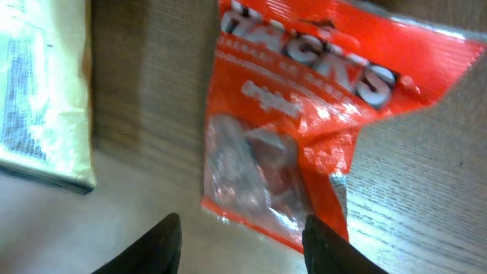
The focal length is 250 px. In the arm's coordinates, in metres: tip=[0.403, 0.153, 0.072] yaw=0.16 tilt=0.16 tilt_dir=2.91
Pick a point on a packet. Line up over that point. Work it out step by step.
Packet: at (327, 67)
Spot straight below the gripper: (255, 163)
Offset right in the picture ≈ 0.035 m
Offset up in the picture ≈ 0.054 m
Picture right, in the arm's axes = (cos(yaw), sin(yaw)) = (cos(0.16), sin(0.16)) = (0.987, 0.159)
Picture up, in the arm's axes = (-sin(yaw), cos(yaw)) = (-0.159, 0.987)
Move = offset right × picture right + offset up × picture up = 0.035 × (0.987, 0.159) + 0.054 × (-0.159, 0.987) = (0.026, 0.059) m
Target = tip + move = (0.403, 0.153) + (0.026, 0.059) = (0.429, 0.212) m
Length of the move = √(0.026² + 0.059²) = 0.064 m
Lined up before the move (within 0.02 m)? 0.064 ≥ 0.02, so no
